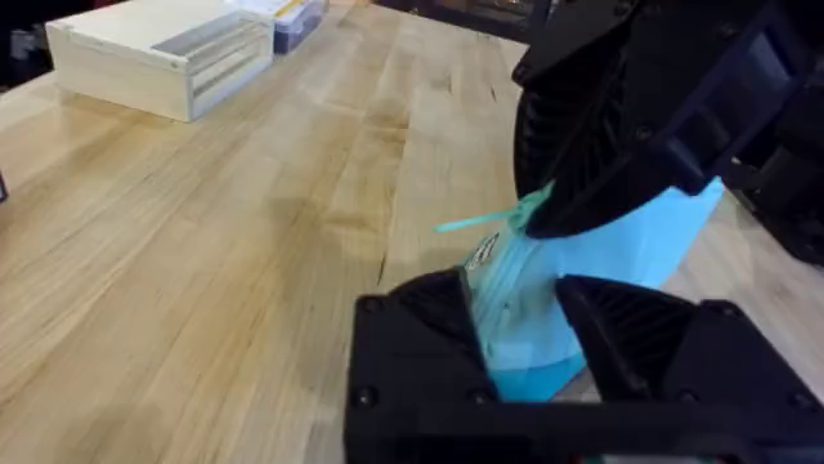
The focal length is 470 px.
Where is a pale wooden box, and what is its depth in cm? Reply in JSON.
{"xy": [156, 58], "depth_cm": 36.4}
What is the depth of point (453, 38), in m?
0.830
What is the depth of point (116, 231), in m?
0.278
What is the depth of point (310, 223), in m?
0.323
